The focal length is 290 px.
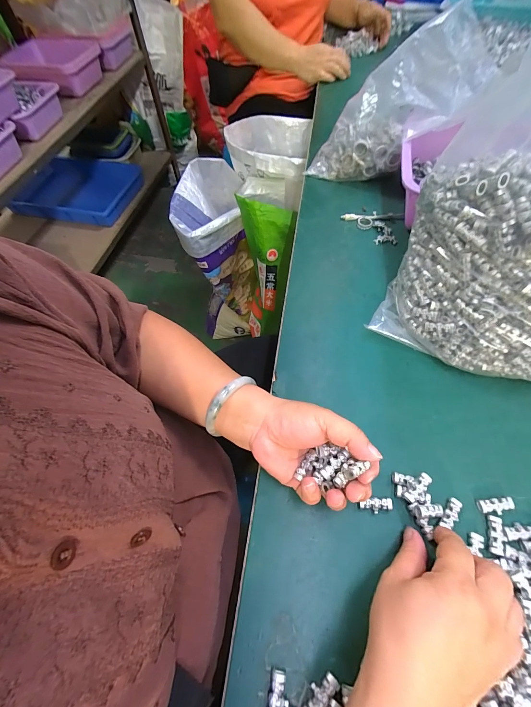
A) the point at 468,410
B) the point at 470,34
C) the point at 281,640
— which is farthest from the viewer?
the point at 470,34

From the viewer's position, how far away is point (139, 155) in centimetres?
151.4

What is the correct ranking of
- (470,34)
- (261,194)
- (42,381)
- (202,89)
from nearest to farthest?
(42,381), (470,34), (261,194), (202,89)

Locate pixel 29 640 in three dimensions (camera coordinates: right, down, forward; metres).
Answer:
(-0.112, 0.136, 0.136)

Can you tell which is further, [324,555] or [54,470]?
[324,555]

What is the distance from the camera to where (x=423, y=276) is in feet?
1.052

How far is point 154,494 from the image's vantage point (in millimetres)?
196

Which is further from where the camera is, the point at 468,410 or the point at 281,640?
the point at 468,410

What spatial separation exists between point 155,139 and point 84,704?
6.142 feet

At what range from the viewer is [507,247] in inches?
9.57

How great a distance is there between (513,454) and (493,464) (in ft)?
0.084

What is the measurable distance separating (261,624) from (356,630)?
76 mm

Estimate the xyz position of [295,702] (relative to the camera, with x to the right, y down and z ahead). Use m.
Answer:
(0.022, 0.254, 0.210)

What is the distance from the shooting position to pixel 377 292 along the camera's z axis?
15.55 inches

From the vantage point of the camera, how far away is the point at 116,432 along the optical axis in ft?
0.630

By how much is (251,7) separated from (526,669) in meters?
1.128

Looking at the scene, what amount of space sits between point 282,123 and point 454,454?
2.737 feet

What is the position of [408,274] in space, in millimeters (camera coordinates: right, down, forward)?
(170, -94, 343)

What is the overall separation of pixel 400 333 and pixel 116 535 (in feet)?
1.141

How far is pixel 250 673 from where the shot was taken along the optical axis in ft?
0.721

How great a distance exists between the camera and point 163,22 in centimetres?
107.8

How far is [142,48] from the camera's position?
113.4 centimetres
